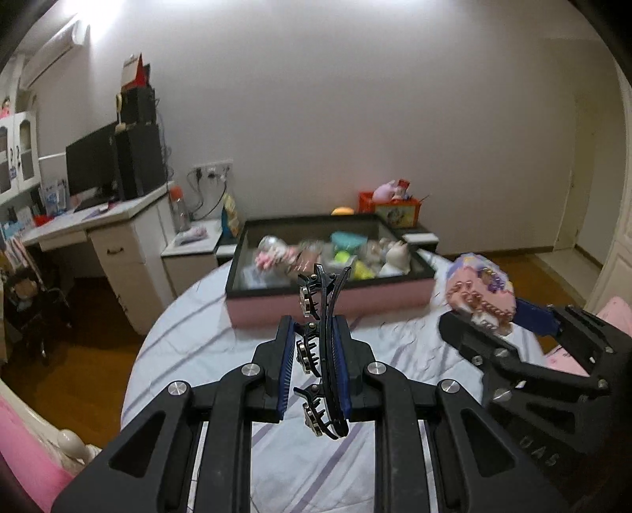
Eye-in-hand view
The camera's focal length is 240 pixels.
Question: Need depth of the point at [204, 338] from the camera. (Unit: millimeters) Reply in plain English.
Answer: 280 mm.

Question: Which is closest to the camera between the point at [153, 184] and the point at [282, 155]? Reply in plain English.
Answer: The point at [153, 184], I think.

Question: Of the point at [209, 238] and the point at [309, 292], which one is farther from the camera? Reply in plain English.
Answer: Probably the point at [209, 238].

